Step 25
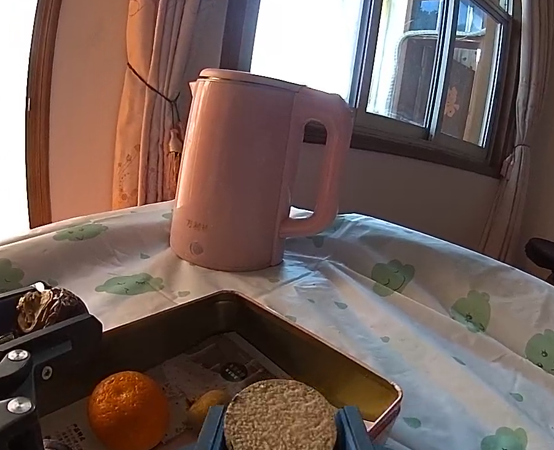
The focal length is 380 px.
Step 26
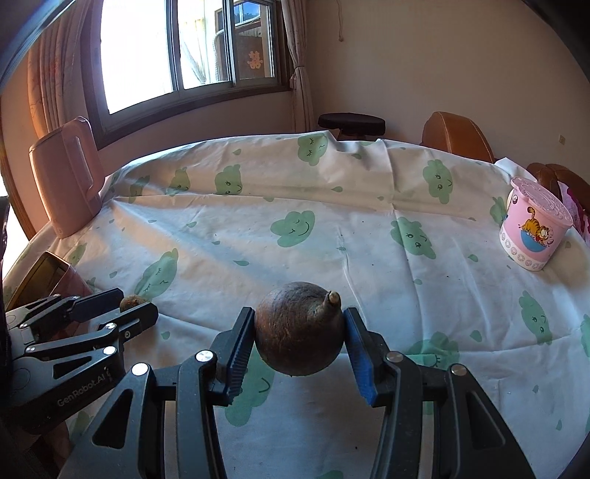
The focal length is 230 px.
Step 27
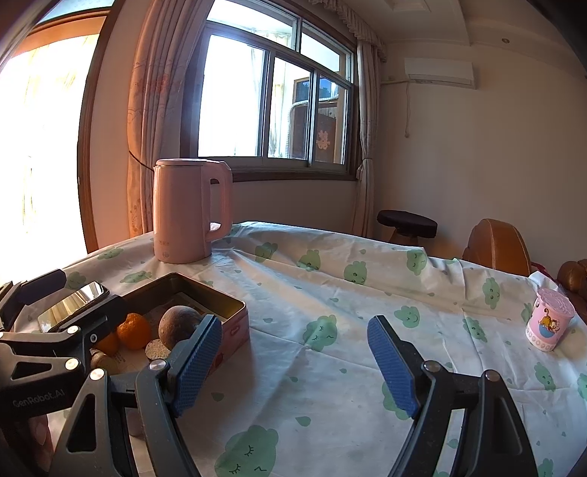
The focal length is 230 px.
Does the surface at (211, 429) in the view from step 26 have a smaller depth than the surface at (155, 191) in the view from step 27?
Yes

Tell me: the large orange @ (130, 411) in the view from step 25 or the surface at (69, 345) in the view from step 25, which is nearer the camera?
The surface at (69, 345) in the view from step 25

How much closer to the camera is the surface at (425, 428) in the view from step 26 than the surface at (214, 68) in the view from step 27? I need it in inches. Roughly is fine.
39 inches

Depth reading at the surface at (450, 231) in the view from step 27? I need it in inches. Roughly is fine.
Approx. 79 inches

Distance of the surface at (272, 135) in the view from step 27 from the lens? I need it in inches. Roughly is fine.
Approx. 62 inches

